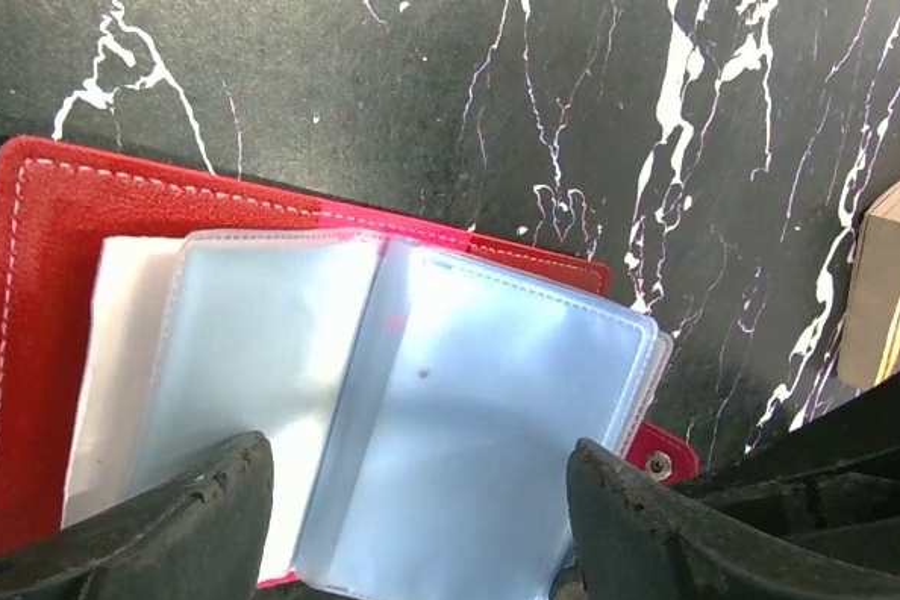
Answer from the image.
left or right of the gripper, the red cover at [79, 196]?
left
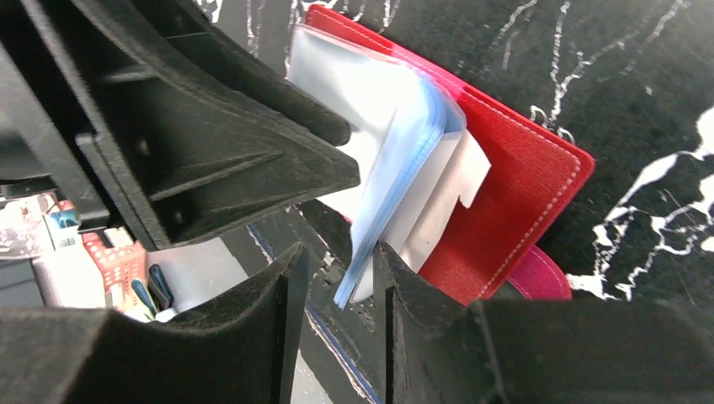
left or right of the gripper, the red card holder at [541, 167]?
right
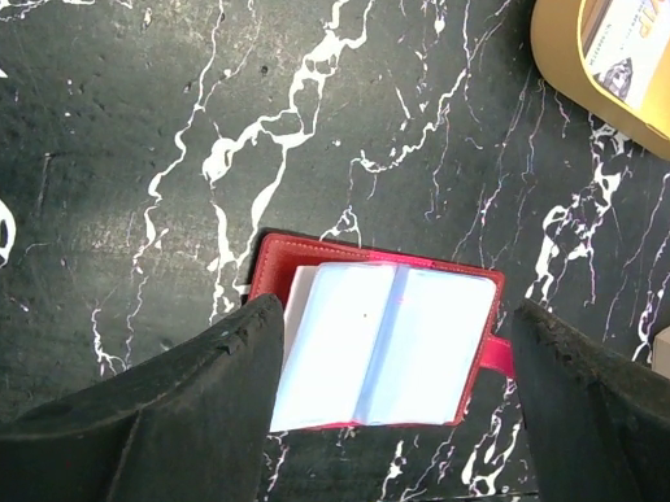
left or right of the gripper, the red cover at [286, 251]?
left
